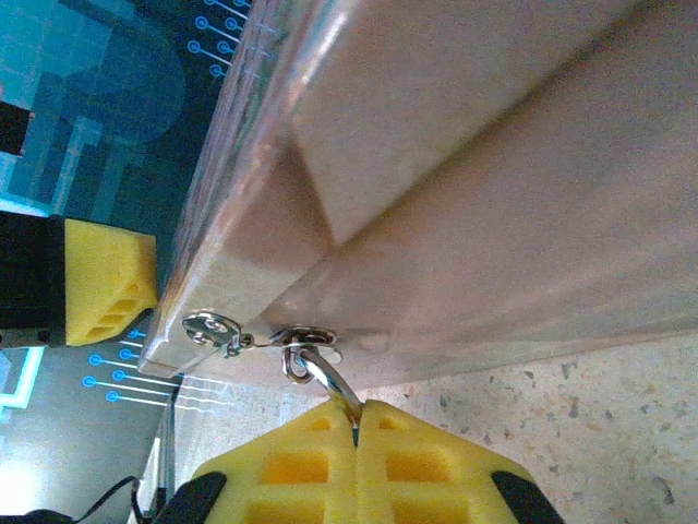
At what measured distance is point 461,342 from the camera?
94 mm

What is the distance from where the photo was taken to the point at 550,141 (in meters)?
0.04

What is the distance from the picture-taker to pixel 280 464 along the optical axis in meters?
0.07

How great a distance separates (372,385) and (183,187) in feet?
1.97

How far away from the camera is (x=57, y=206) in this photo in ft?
2.01

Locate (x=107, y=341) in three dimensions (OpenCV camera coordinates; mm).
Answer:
(-111, 34, 193)

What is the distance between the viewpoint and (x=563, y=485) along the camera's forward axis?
0.09 metres

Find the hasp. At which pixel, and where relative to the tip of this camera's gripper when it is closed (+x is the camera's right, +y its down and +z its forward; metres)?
(309, 338), offset (-0.011, -0.019, 0.001)

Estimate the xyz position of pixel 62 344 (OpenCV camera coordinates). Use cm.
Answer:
(-12.9, 3.5, 18.9)

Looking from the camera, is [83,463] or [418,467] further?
[83,463]

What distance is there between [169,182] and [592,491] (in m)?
0.69

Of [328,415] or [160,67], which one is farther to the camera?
[160,67]

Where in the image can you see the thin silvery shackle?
[327,380]

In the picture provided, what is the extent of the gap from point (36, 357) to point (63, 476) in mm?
203

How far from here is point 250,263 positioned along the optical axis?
0.06 meters

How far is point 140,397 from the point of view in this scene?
69.6 centimetres

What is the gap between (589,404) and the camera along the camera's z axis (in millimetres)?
93

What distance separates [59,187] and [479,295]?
27.87 inches

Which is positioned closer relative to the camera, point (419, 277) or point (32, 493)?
point (419, 277)
